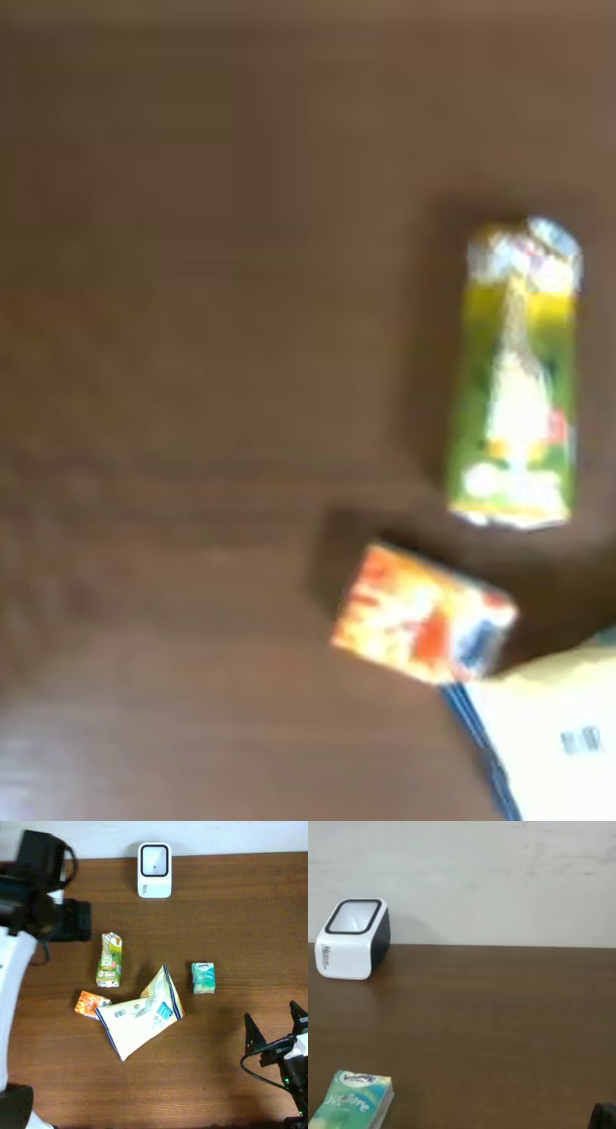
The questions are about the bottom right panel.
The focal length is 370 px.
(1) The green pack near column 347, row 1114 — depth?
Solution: Depth: 27.6 centimetres.
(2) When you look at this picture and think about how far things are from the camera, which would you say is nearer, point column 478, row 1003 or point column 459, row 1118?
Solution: Should be point column 459, row 1118.
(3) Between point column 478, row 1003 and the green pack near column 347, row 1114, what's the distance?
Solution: I get 24.0 centimetres.
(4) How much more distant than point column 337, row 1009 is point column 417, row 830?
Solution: Close to 9.7 centimetres.
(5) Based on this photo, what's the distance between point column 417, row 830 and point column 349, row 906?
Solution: Roughly 15.7 centimetres in a straight line.
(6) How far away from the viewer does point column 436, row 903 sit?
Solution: Roughly 61.8 centimetres.
